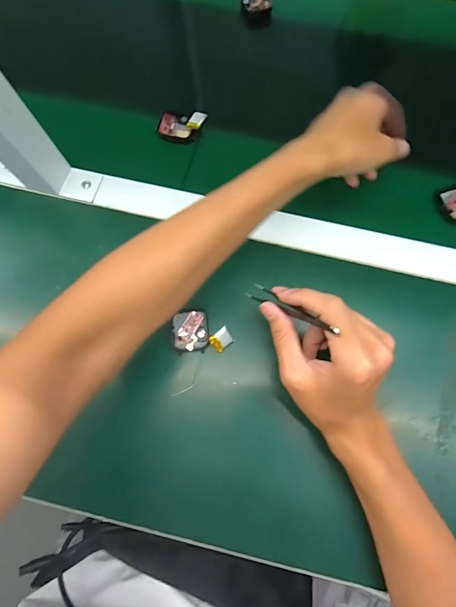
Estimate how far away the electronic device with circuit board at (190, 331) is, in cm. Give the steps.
Opposite edges: (190, 310), (190, 352)
Actual span ≈ 4.2 cm
Span in pixels = 352 − 310 = 42 px
Focal length ≈ 340 px
Depth = focal length × actual span ÷ span in pixels = 340 × 4.2 ÷ 42 = 34.0 cm
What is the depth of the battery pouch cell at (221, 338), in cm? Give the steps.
Opposite edges: (211, 347), (230, 333)
Actual span ≈ 2.3 cm
Span in pixels = √((230 − 211)² + (347 − 333)²) = 24 px
Depth = focal length × actual span ÷ span in pixels = 340 × 2.3 ÷ 24 = 32.6 cm
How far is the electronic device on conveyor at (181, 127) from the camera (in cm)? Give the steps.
Opposite edges: (158, 125), (203, 125)
Actual span ≈ 5.6 cm
Span in pixels = 203 − 158 = 45 px
Depth = focal length × actual span ÷ span in pixels = 340 × 5.6 ÷ 45 = 42.3 cm
